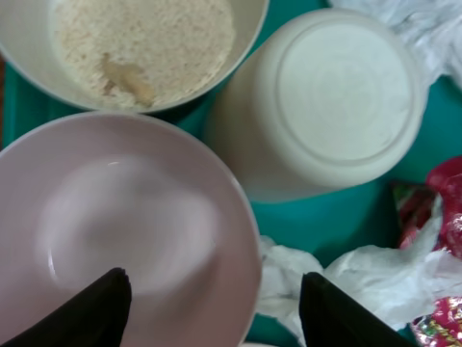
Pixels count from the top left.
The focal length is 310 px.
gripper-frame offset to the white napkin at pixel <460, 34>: 0.137 m to the right / 0.067 m up / 0.119 m forward.
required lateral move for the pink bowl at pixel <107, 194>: Left.
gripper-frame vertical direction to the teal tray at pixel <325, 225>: Down.
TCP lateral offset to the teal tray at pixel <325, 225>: 0.064 m to the right.
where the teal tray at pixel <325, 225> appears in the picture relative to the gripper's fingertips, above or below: Above.
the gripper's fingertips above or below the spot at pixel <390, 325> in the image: Above.
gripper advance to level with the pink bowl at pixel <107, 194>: 0.066 m.
